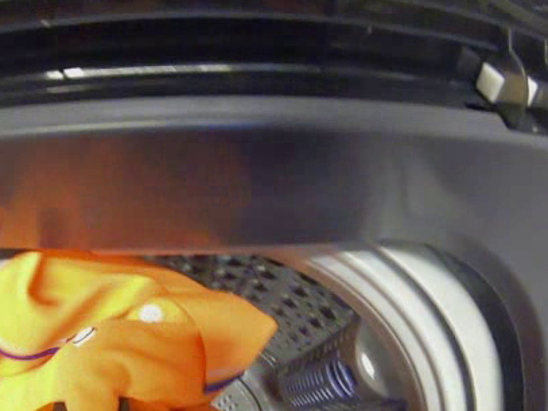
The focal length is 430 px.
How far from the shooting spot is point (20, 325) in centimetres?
13.1

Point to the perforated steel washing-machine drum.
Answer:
(361, 407)

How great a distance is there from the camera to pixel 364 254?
0.217 metres

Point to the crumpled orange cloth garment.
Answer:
[100, 341]

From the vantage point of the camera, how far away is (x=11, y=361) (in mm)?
126

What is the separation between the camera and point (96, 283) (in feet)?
0.500
